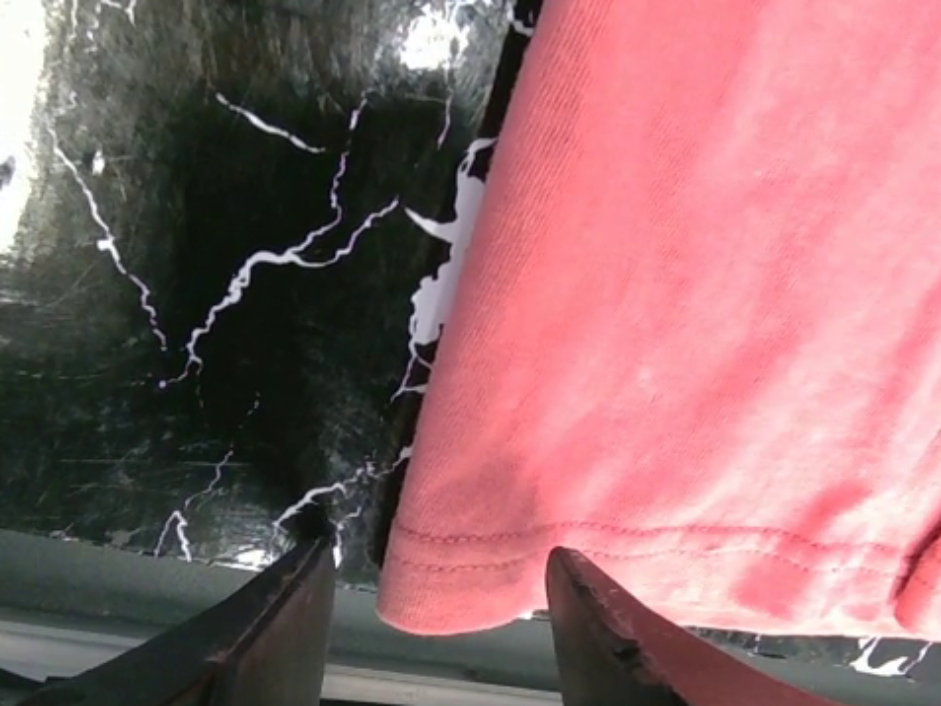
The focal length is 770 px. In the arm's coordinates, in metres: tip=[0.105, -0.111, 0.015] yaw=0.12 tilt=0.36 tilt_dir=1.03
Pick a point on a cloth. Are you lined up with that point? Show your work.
Cloth: pixel (758, 344)
Where the gripper would land: (438, 567)
Error right in the image ≈ 0.063 m
Error up in the image ≈ 0.039 m
Image right, in the arm's axes = (cos(yaw), sin(yaw)) = (cos(0.12), sin(0.12)) = (0.993, 0.120)
Image up, in the arm's axes = (-sin(yaw), cos(yaw)) = (-0.120, 0.993)
Move = error right × image right + error up × image up = 0.063 × (0.993, 0.120) + 0.039 × (-0.120, 0.993) = (0.058, 0.046) m
New position = tip + move = (0.105, -0.111) + (0.058, 0.046) = (0.163, -0.065) m
Distance to move = √(0.058² + 0.046²) = 0.074 m
Lined up (within 0.02 m)? 0.074 ≥ 0.02, so no
